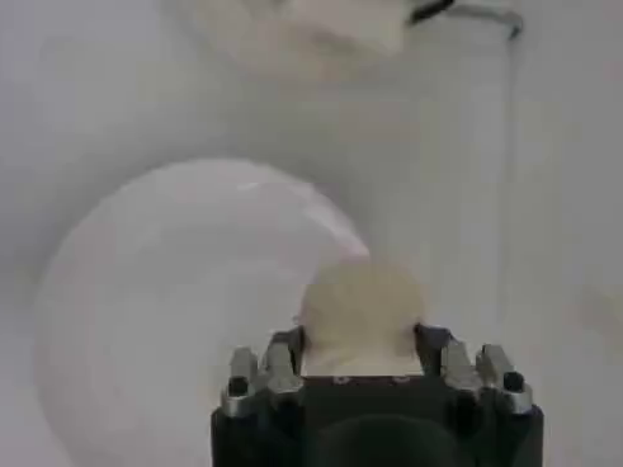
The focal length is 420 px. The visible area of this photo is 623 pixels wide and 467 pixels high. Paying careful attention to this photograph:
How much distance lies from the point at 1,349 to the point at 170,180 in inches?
7.34

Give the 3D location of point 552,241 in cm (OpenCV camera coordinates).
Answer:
(28.3, 1.0, 46.4)

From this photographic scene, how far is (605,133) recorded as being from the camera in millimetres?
415

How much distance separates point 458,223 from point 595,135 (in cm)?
17.5

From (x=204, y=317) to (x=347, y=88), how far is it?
28.3cm

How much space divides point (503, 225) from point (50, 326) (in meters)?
0.501

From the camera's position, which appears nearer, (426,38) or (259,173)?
(259,173)

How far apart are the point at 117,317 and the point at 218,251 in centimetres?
10.1

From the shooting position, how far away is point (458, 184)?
1.649 feet

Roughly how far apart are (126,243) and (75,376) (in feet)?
0.380

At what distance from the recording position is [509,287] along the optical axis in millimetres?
513

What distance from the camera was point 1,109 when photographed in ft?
1.147

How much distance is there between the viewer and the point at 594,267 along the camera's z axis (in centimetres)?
41.5

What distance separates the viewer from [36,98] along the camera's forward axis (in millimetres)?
358

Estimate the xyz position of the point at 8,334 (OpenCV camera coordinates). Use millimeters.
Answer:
(-241, 80, 343)

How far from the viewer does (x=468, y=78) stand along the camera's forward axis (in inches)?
20.27

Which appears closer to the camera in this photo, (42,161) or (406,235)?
(42,161)

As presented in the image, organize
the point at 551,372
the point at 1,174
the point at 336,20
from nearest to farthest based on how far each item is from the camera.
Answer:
the point at 336,20 → the point at 1,174 → the point at 551,372

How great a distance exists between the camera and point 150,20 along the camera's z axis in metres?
0.391

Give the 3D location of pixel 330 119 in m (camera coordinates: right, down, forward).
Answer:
(0.021, -0.122, 0.448)

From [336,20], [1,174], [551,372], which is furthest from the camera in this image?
[551,372]

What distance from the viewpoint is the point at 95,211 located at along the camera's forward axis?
0.347 metres

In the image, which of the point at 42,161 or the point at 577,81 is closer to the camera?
the point at 42,161
